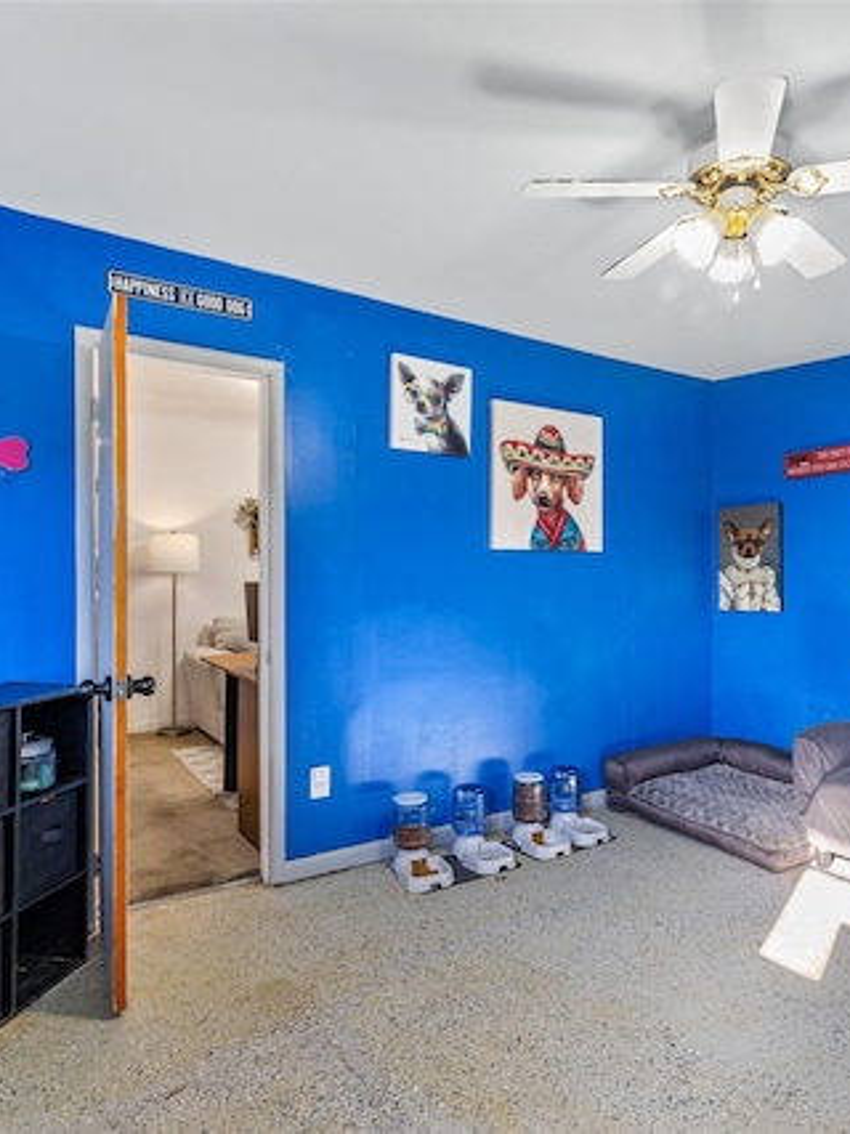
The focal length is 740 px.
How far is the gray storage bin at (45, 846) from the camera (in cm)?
225.5
